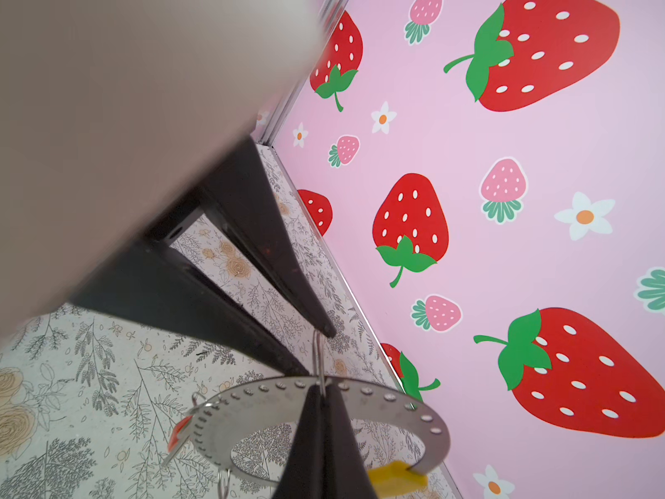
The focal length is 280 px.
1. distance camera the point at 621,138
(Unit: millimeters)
about 380 mm
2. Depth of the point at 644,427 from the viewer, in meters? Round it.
about 0.38 m
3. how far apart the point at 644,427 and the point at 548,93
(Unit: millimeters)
about 449 mm
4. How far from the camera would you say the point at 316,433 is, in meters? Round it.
about 0.07 m
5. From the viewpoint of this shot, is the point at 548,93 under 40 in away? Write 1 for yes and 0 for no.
1
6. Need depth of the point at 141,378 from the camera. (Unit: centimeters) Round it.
about 33 cm
